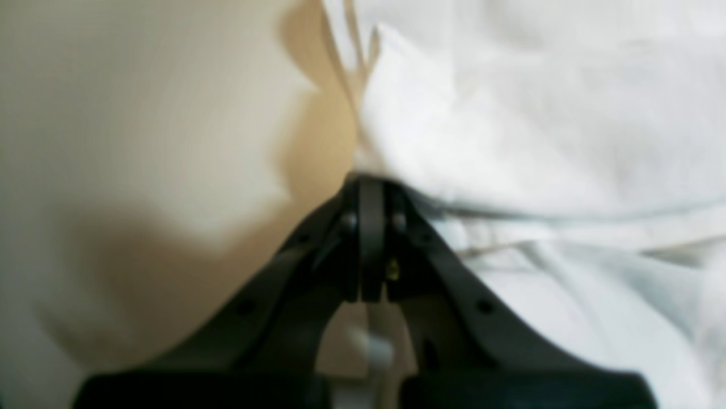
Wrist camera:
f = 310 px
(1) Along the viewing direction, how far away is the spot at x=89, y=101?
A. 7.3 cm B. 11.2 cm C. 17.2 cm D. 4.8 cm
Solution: C
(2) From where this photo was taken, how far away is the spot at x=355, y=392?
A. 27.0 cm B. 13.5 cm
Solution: B
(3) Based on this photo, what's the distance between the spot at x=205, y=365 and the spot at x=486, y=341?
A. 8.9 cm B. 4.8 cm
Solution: B
